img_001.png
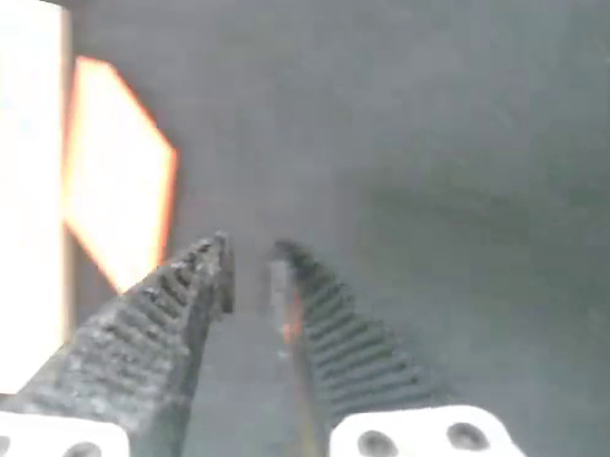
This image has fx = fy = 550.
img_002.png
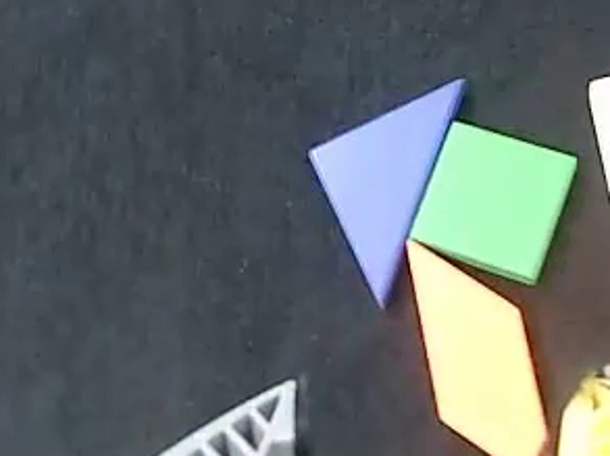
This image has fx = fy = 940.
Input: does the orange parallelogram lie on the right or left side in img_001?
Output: Left.
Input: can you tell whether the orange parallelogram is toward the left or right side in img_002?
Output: Right.
